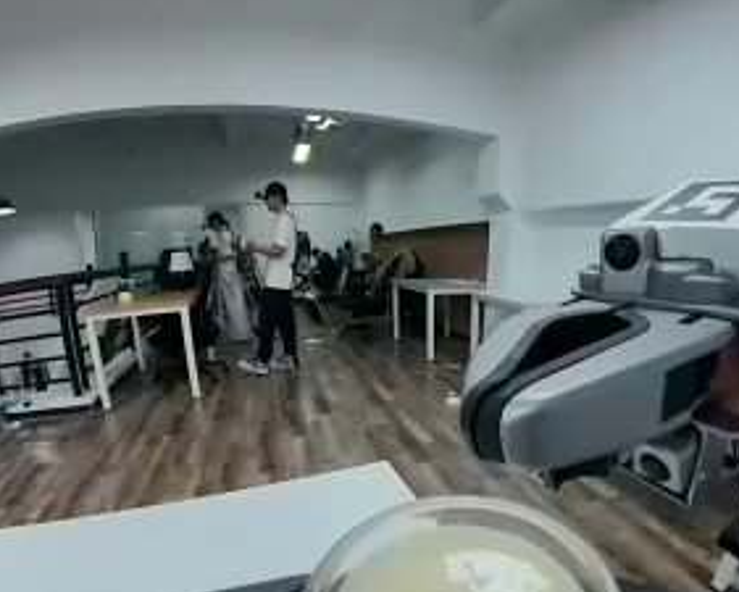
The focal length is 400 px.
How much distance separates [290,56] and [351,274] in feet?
10.390

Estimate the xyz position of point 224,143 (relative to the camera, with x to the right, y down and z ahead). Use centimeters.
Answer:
(-203.6, -215.8, 566.6)

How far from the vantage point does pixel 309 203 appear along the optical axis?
6.139 meters

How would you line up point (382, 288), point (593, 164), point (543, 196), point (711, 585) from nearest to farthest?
1. point (711, 585)
2. point (593, 164)
3. point (543, 196)
4. point (382, 288)

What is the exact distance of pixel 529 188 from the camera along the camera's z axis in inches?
122.08

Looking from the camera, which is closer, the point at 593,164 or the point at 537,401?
the point at 537,401

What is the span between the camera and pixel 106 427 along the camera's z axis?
7.668 ft

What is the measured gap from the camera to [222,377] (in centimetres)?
330.1

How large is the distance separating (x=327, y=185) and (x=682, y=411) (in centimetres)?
632.7

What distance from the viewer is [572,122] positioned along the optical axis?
2.593 meters

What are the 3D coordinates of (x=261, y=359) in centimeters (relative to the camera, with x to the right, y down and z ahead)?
(-96.7, 53.5, 355.0)

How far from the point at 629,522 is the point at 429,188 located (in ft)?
13.452

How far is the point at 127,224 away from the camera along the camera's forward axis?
17.642ft

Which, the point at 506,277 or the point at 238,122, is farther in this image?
the point at 238,122

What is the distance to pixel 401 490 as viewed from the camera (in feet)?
1.484

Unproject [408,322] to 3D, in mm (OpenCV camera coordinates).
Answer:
(482, 319, 4973)

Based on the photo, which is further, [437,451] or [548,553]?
[437,451]

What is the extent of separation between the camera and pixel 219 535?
15.23 inches

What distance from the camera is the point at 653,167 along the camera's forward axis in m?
1.971

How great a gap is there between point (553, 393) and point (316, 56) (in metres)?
3.266

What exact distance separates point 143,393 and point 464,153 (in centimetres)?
356.1

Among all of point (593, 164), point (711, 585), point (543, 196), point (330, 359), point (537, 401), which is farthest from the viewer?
point (330, 359)

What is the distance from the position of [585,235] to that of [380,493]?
2.711m
